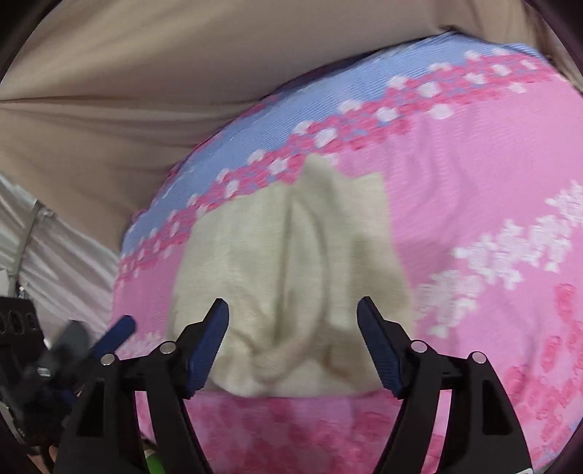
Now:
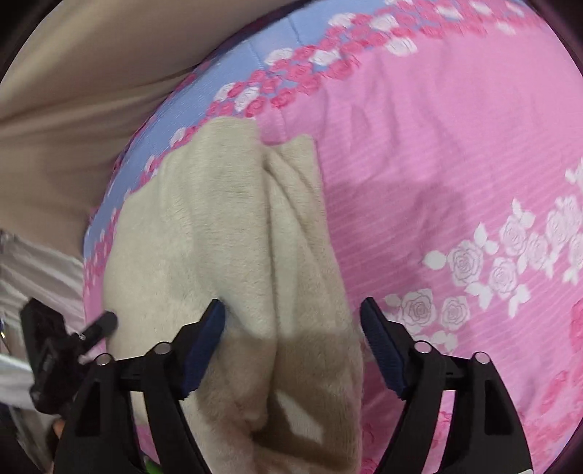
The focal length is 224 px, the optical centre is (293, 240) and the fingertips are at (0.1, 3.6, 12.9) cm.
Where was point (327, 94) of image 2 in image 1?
[391, 144]
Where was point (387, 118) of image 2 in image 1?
[431, 166]
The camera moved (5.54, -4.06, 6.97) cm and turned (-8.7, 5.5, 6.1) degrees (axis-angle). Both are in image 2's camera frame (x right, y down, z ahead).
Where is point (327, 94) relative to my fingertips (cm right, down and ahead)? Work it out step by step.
Same point in image 1: (391, 144)
Lens distortion: too large to triangulate
Depth ~ 16.8 cm
Right of the camera ~ 3.1 cm
Down from the camera ~ -13.1 cm
From the fingertips = (right, down, depth) - fingertips = (3.1, -13.1, 16.8) - (0.1, 3.6, 12.9) = (3.0, -16.7, 3.9) cm
Between the fingers? no
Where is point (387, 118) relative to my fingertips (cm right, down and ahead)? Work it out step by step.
Same point in image 1: (431, 166)
Lens distortion: too large to triangulate
Depth ~ 13.7 cm
Right of the camera ~ 7.0 cm
Down from the camera ~ -9.1 cm
From the fingertips = (right, down, depth) - fingertips = (7.0, -9.1, 13.7) - (0.1, 3.6, 12.9) = (6.9, -12.7, 0.8) cm
Between the fingers? no
